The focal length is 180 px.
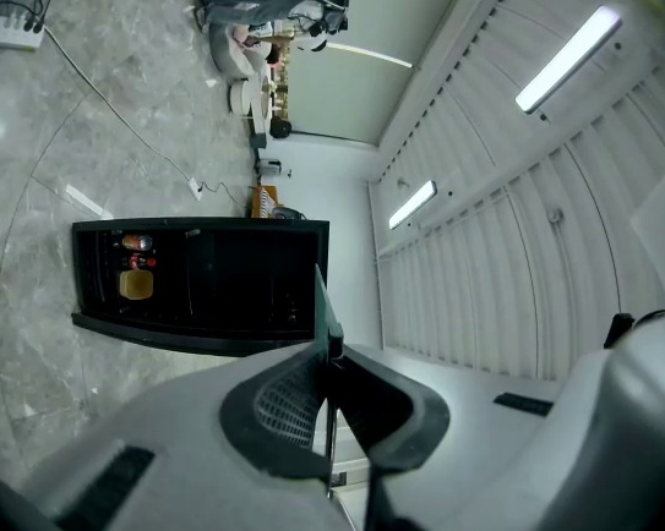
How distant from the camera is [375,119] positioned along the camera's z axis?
2789mm

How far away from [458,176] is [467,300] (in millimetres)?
1508

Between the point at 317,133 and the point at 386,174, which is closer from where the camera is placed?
the point at 317,133

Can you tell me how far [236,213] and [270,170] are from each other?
1.539 metres

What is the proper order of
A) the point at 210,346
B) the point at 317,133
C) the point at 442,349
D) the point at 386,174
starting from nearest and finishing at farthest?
the point at 210,346 → the point at 442,349 → the point at 317,133 → the point at 386,174

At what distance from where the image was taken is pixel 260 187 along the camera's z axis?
3.062m

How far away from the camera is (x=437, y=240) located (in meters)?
2.384

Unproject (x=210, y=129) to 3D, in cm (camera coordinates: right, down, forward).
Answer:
(-122.5, -135.8, 136.4)

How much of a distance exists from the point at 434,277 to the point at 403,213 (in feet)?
3.376

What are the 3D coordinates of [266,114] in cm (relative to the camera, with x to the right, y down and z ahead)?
(-107.4, -246.8, 237.8)

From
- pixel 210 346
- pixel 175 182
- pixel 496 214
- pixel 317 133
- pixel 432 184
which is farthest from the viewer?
pixel 317 133

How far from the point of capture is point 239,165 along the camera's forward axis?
243.2 centimetres

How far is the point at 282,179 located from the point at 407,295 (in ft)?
11.389

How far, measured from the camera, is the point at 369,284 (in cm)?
377.6

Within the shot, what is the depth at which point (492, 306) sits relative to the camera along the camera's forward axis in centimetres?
155.9

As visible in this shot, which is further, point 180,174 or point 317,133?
point 317,133

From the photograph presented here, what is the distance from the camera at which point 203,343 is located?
0.458 meters

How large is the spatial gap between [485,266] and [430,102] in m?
2.587

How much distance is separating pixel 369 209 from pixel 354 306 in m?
2.179

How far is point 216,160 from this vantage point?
5.430ft

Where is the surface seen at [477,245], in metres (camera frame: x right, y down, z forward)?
(1.607, -0.205, 1.765)

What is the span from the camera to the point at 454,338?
6.696 feet

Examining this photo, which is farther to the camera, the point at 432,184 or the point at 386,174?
the point at 386,174
